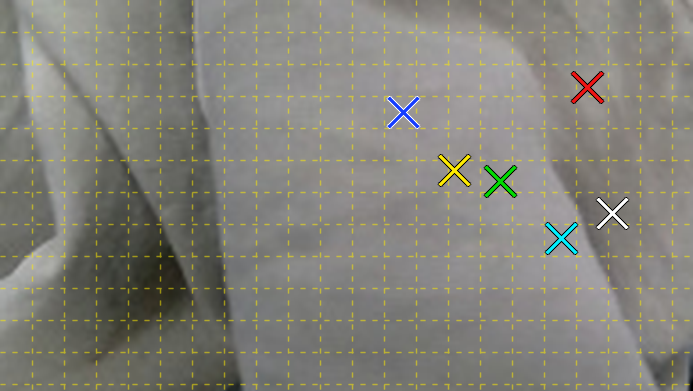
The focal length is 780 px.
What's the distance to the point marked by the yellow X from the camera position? ~6.2 centimeters
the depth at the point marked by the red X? ~7.6 centimeters
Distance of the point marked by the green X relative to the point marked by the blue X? ~1.0 centimeters
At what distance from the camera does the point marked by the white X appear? ~7.6 centimeters
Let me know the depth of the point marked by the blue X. ~6.4 centimeters
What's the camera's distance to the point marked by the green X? ~6.2 centimeters
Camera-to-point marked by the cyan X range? ~6.0 centimeters
